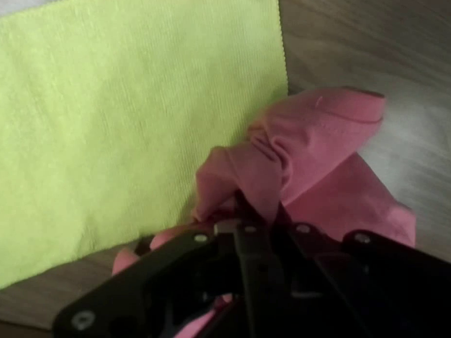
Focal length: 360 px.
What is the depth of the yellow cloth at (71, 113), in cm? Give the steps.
Actual span ≈ 15.8 cm
Endpoints: (40, 7), (110, 246)
Apparent span = √((110 - 40)² + (246 - 7)²) = 249 px
Depth = focal length × actual span / apparent span = 360 × 15.8 / 249 = 22.8 cm
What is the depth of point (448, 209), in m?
0.282
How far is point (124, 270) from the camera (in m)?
0.103
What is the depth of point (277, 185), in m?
0.161
